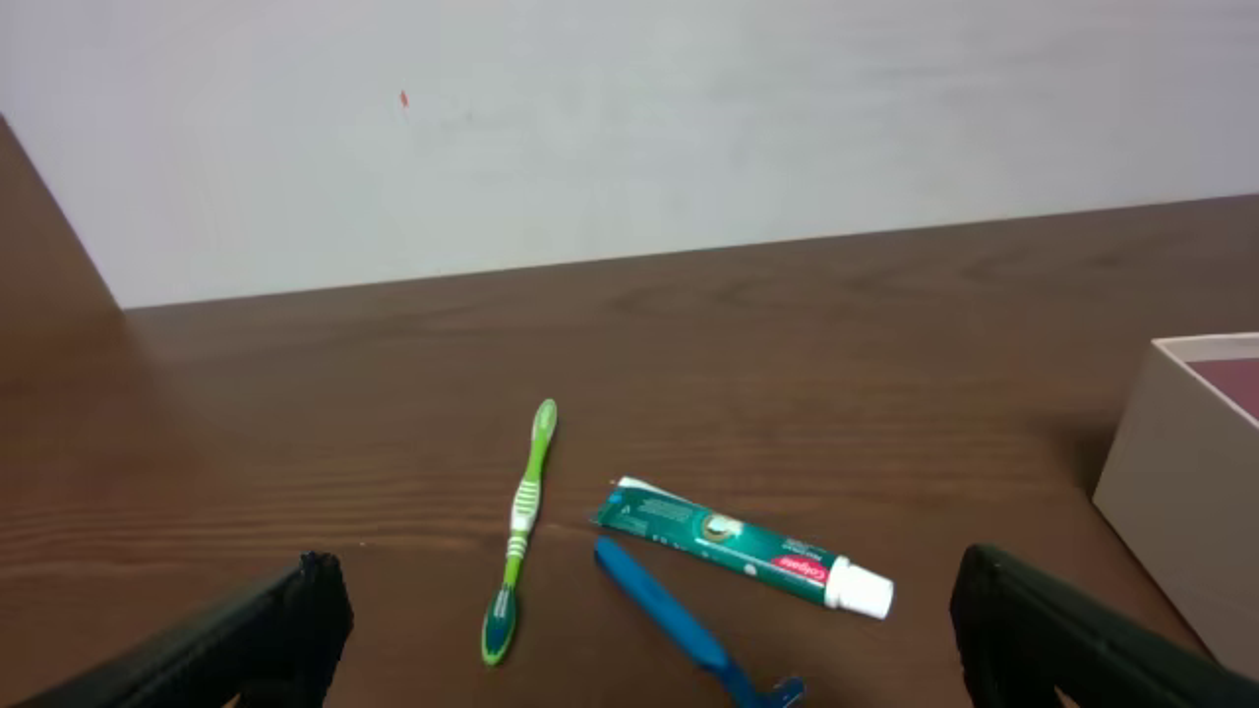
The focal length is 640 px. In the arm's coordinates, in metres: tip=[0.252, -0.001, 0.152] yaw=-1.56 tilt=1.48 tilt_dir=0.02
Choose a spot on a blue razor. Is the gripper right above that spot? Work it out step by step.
Blue razor: pixel (636, 581)
Where the gripper would land: below the picture
Error right in the picture ~ -0.012 m
Error up in the picture ~ 0.123 m
Picture right, in the arm's axes = (cos(yaw), sin(yaw)) = (cos(-1.56), sin(-1.56)) = (0.011, -1.000)
Picture up, in the arm's axes = (-sin(yaw), cos(yaw)) = (1.000, 0.011)
Move = error right * picture right + error up * picture up = -0.012 * (0.011, -1.000) + 0.123 * (1.000, 0.011) = (0.123, 0.013) m
New position = tip + move = (0.252, -0.001) + (0.123, 0.013) = (0.375, 0.012) m
Length of the move = sqrt(0.123**2 + 0.013**2) = 0.124 m
Lined up (within 0.02 m)? 0.124 >= 0.02, so no
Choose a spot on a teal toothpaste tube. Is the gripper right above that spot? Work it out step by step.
Teal toothpaste tube: pixel (644, 512)
Where the gripper would land: below the picture
Error right in the picture ~ -0.008 m
Error up in the picture ~ 0.165 m
Picture right, in the arm's axes = (cos(yaw), sin(yaw)) = (cos(-1.56), sin(-1.56)) = (0.011, -1.000)
Picture up, in the arm's axes = (-sin(yaw), cos(yaw)) = (1.000, 0.011)
Move = error right * picture right + error up * picture up = -0.008 * (0.011, -1.000) + 0.165 * (1.000, 0.011) = (0.165, 0.010) m
New position = tip + move = (0.252, -0.001) + (0.165, 0.010) = (0.417, 0.009) m
Length of the move = sqrt(0.165**2 + 0.010**2) = 0.165 m
Lined up (within 0.02 m)? 0.165 >= 0.02, so no
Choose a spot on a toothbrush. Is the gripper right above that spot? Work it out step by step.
Toothbrush: pixel (500, 616)
Where the gripper would land: below the picture
Error right in the picture ~ -0.071 m
Error up in the picture ~ 0.113 m
Picture right, in the arm's axes = (cos(yaw), sin(yaw)) = (cos(-1.56), sin(-1.56)) = (0.011, -1.000)
Picture up, in the arm's axes = (-sin(yaw), cos(yaw)) = (1.000, 0.011)
Move = error right * picture right + error up * picture up = -0.071 * (0.011, -1.000) + 0.113 * (1.000, 0.011) = (0.112, 0.072) m
New position = tip + move = (0.252, -0.001) + (0.112, 0.072) = (0.364, 0.071) m
Length of the move = sqrt(0.112**2 + 0.072**2) = 0.133 m
Lined up (within 0.02 m)? 0.133 >= 0.02, so no
